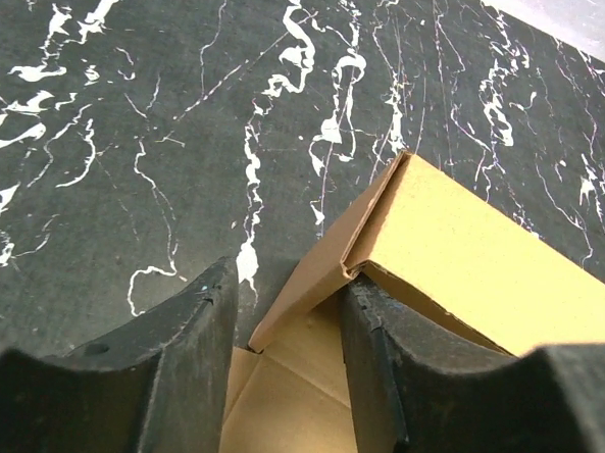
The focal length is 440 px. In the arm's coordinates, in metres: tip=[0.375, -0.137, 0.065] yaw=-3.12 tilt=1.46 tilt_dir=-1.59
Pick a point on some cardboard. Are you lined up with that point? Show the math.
Cardboard: pixel (419, 235)
Going straight down, the gripper lands at: (241, 321)
Error right in the image ≈ 0.024 m
Error up in the image ≈ -0.004 m
Image right, in the arm's axes = (cos(yaw), sin(yaw)) = (cos(-3.12), sin(-3.12)) = (-1.000, -0.022)
Image up, in the arm's axes = (-sin(yaw), cos(yaw)) = (0.022, -1.000)
Move = error right × image right + error up × image up = 0.024 × (-1.000, -0.022) + (-0.004) × (0.022, -1.000) = (-0.024, 0.003) m
New position = tip + move = (0.375, -0.137) + (-0.024, 0.003) = (0.351, -0.134) m
Distance to move = √((-0.024)² + 0.003²) = 0.024 m
Lined up (within 0.02 m)? 0.024 ≥ 0.02, so no
